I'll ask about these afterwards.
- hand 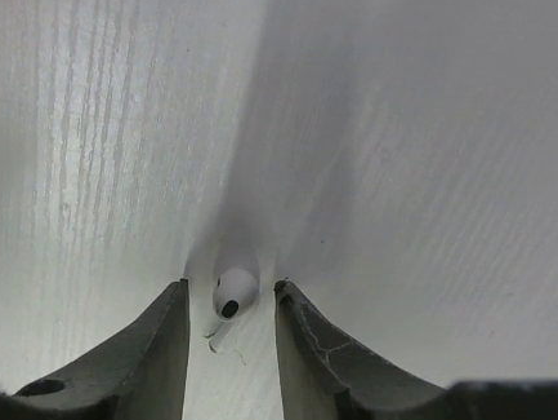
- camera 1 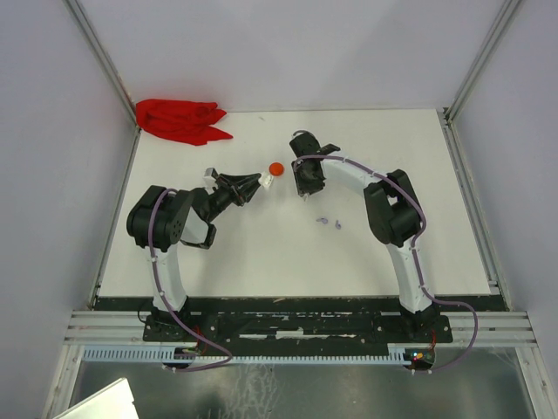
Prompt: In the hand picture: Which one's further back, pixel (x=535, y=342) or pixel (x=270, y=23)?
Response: Pixel (x=535, y=342)

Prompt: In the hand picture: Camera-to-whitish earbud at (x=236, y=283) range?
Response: 5.8 inches

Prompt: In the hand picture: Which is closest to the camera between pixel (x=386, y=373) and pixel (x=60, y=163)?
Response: Pixel (x=386, y=373)

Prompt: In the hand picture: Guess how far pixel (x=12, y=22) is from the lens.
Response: 4.7 inches

